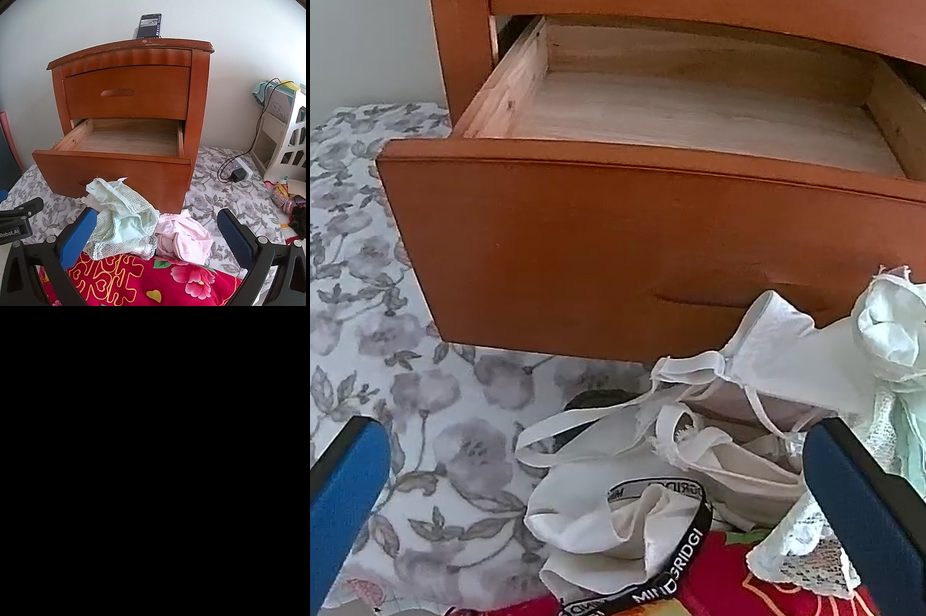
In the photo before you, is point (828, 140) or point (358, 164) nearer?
point (828, 140)

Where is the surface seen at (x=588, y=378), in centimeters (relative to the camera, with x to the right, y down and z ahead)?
(-2.7, 6.5, 44.9)

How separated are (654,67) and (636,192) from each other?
1.035 ft

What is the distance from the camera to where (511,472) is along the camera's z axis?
0.390 m

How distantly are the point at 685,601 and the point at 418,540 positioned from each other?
240 mm

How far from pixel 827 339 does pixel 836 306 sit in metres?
0.046

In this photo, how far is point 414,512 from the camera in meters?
0.359

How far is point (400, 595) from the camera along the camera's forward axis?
318 mm

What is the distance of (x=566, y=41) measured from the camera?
1.476 ft

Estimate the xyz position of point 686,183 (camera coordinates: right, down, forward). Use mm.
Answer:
(30, -54, 208)

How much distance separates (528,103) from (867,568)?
0.428m

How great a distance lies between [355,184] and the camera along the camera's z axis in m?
0.630

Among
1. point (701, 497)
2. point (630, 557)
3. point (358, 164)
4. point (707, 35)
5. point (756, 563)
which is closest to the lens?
point (756, 563)

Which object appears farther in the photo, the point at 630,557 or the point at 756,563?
the point at 630,557

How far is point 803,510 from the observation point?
18.5cm

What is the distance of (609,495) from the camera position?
26.7cm

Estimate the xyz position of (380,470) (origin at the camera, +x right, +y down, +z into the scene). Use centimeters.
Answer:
(-5.3, 3.7, 9.8)

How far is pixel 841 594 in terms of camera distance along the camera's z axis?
0.179 metres

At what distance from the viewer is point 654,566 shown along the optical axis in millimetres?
215

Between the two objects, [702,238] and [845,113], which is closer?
[702,238]

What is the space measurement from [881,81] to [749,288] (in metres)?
0.341

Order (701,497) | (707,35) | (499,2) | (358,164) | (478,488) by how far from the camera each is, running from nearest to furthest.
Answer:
1. (701,497)
2. (499,2)
3. (478,488)
4. (707,35)
5. (358,164)

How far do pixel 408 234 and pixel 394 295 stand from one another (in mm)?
291
